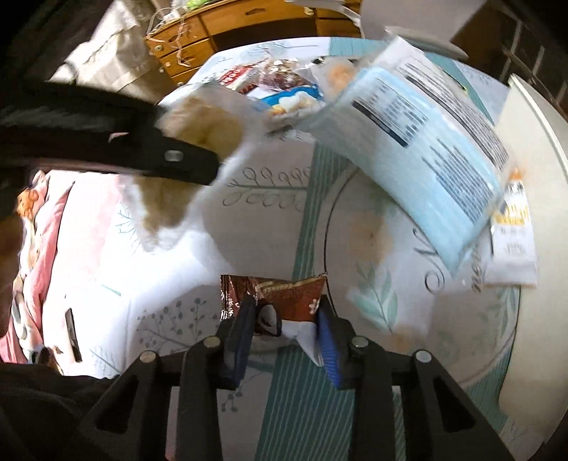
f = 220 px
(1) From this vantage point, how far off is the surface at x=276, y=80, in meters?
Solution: Maybe 0.193 m.
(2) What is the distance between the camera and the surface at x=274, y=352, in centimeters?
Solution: It's 13.4 cm away.
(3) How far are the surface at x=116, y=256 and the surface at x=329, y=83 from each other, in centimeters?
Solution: About 27.5 cm.
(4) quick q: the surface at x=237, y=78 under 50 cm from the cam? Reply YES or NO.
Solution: YES
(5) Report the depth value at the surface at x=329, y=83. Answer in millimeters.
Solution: Somewhere near 151 mm.
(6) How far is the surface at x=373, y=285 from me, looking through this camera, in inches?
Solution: The surface at x=373, y=285 sits about 5.3 in away.
